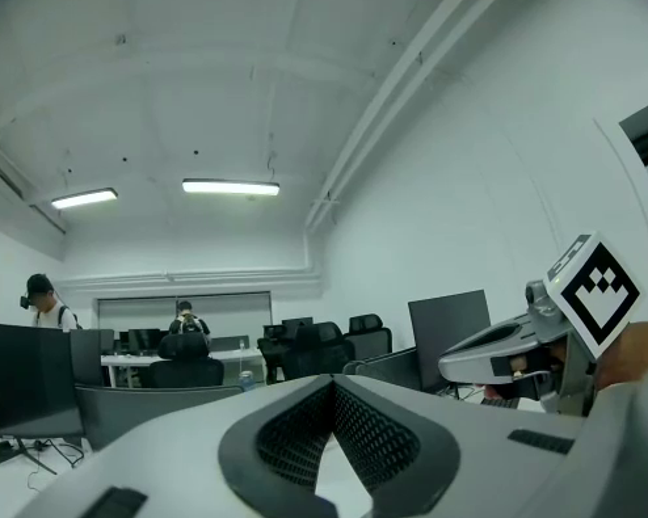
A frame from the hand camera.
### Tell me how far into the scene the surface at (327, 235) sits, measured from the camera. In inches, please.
Its depth is about 149.3 in.

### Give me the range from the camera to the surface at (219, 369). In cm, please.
It's 109.6 cm away.

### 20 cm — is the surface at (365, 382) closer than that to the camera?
yes

